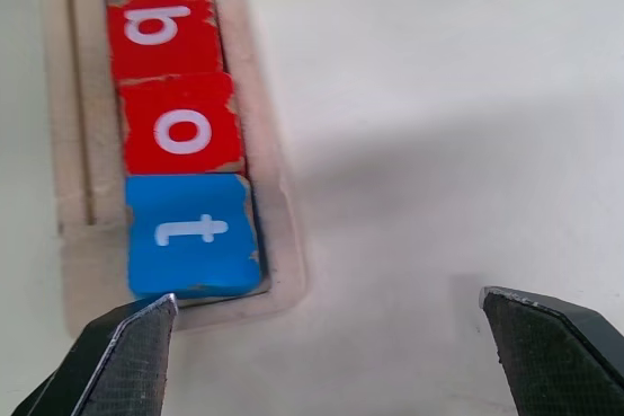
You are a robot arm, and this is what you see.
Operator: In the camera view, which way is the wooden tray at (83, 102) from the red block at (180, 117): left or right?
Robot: left
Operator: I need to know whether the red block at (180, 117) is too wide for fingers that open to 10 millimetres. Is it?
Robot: yes
